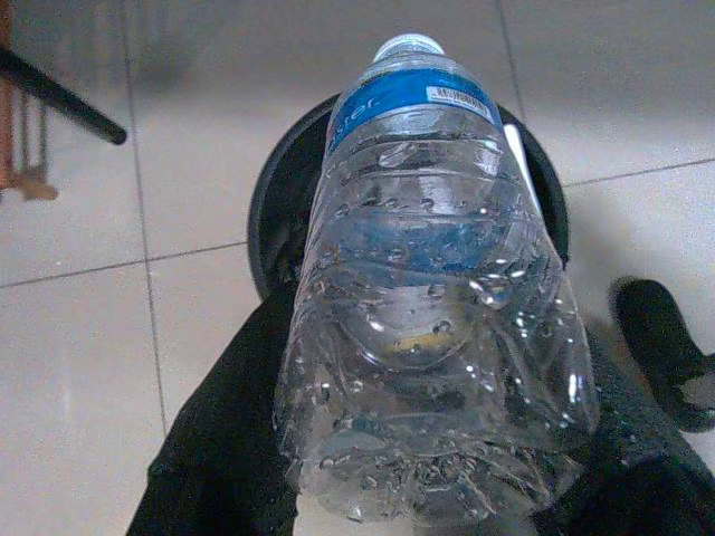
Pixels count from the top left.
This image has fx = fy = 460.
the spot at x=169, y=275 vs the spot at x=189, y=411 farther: the spot at x=169, y=275
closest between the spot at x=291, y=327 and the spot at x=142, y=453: the spot at x=291, y=327
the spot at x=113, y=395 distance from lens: 631 mm
